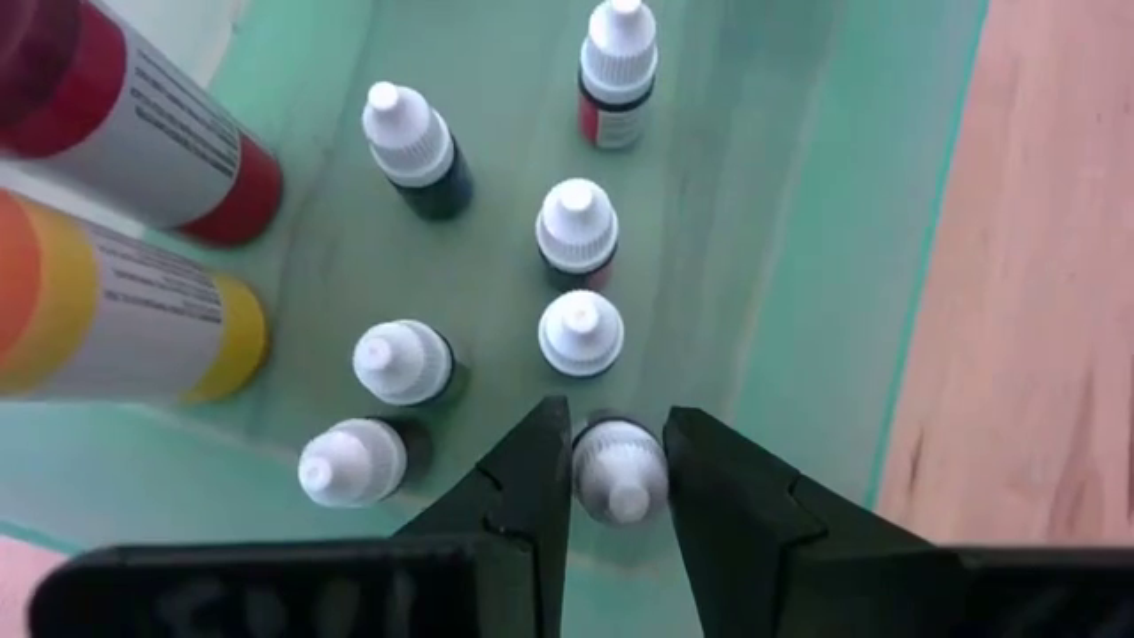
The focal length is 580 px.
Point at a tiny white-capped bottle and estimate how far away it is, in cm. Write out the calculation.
Pixel: (576, 220)
Edge pixels: (535, 234), (617, 234)
Apparent size = 617 - 535 = 82 px
Actual size: about 1.7 cm
Distance = focal length * actual size / apparent size = 580 * 1.7 / 82 = 12.0 cm
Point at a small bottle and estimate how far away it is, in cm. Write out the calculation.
Pixel: (415, 149)
Edge pixels: (381, 167), (449, 133)
Apparent size = sqrt((449 - 381)^2 + (167 - 133)^2) = 76 px
Actual size: about 1.6 cm
Distance = focal length * actual size / apparent size = 580 * 1.6 / 76 = 12.2 cm
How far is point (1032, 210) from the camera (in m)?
0.156
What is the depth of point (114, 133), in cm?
10.2
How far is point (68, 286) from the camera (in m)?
0.089
